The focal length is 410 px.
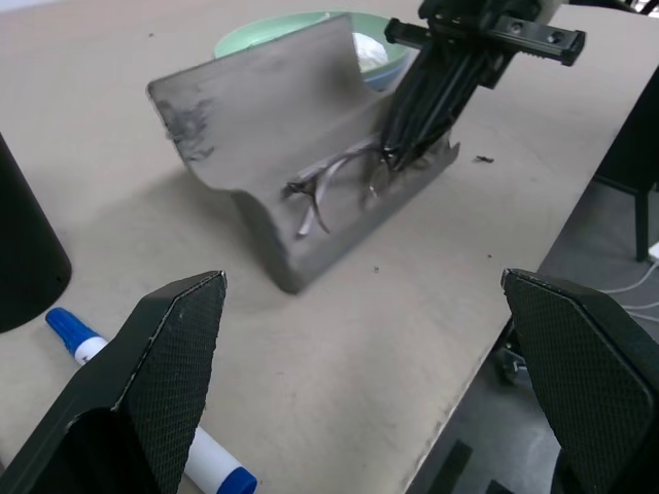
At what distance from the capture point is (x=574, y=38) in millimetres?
188

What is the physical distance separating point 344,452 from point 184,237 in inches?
5.66

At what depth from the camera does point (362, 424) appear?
160 millimetres

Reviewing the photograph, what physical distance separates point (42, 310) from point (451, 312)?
0.660 ft

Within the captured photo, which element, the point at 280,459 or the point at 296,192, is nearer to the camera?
the point at 280,459

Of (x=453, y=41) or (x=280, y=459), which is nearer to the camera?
(x=280, y=459)

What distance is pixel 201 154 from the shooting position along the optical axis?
196mm

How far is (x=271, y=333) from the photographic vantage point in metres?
0.188

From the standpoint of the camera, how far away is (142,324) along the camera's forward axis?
0.069m

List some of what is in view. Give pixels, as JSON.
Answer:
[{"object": "pale-framed glasses", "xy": [338, 188]}]

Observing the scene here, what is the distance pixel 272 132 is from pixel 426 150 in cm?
8.8

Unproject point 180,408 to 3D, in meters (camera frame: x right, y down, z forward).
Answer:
(-0.027, 0.029, 0.074)

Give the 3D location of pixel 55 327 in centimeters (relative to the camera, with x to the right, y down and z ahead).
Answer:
(-12.6, 3.7, 18.5)

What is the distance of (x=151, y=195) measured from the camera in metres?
0.254

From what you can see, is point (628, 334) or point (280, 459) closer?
point (628, 334)

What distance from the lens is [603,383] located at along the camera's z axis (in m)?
0.065

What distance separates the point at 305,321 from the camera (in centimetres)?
19.3

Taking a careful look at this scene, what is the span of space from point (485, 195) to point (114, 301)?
224 millimetres
